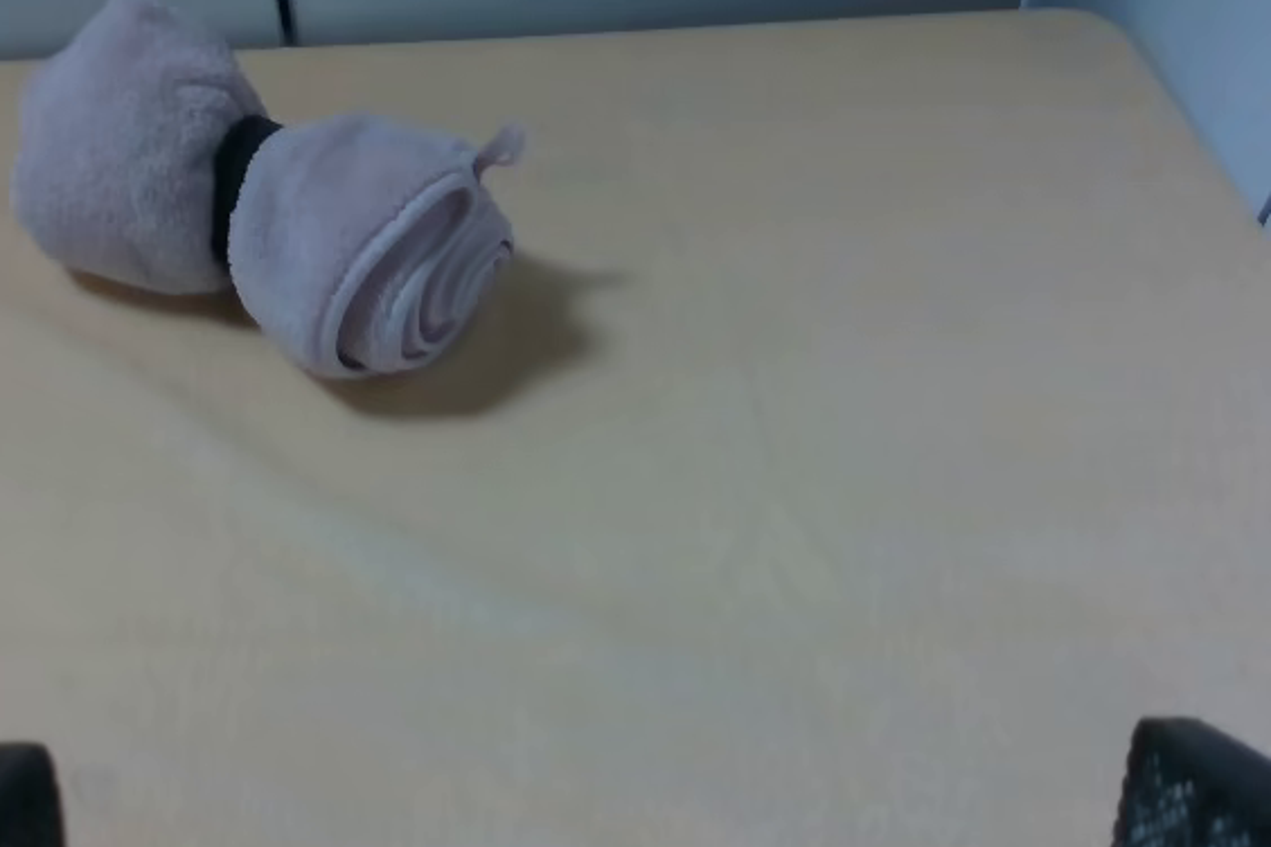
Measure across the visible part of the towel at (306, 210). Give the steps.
Actual size ≈ 17.9 cm
Edges: (22, 103), (490, 280)
Apparent size = sqrt((490 - 22)^2 + (280 - 103)^2) = 500 px
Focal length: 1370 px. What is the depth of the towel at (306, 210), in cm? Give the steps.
Depth = focal length * actual size / apparent size = 1370 * 17.9 / 500 = 49.0 cm
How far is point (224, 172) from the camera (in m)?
0.487
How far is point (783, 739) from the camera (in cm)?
42.1
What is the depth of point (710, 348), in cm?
52.9
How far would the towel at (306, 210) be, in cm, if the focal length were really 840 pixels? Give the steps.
Depth = focal length * actual size / apparent size = 840 * 17.9 / 500 = 30.1 cm
